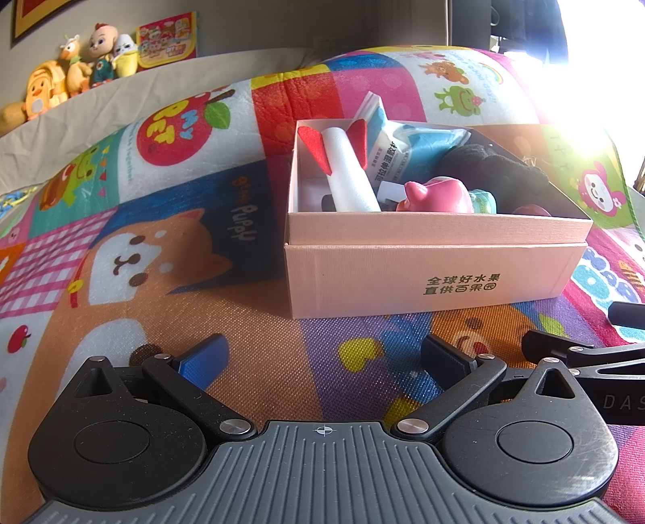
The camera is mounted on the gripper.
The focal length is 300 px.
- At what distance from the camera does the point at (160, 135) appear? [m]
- 0.316m
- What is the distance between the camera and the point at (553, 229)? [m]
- 0.137m
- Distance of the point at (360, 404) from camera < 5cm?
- nope
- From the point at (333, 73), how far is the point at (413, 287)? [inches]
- 11.5in
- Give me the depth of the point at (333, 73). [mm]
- 312mm
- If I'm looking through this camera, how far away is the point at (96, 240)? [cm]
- 24.8cm
